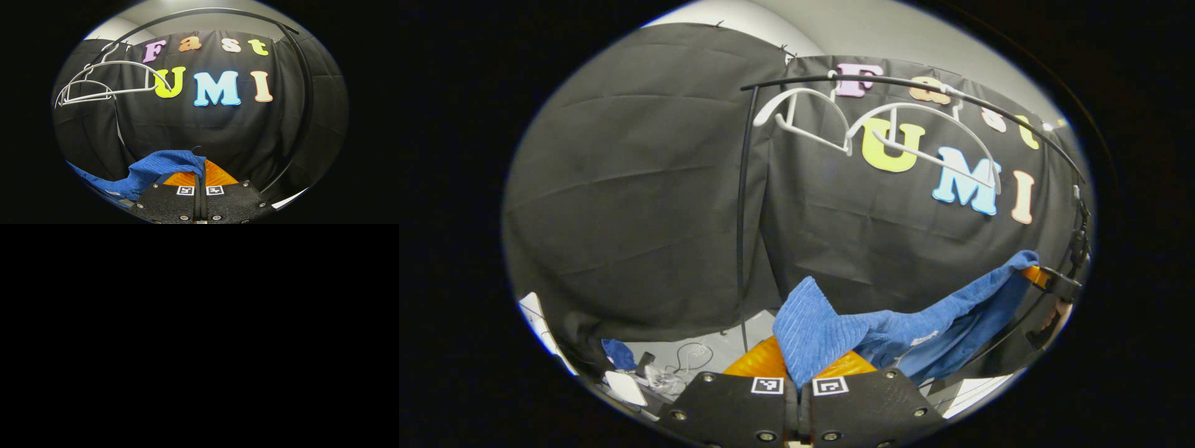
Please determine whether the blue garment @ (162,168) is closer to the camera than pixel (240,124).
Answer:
Yep.
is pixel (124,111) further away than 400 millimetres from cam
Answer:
Yep.
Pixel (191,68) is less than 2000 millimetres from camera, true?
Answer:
Yep.
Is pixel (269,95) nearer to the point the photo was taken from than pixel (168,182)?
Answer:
Nope.
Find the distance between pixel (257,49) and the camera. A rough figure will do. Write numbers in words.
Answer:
Six hundred sixteen millimetres.
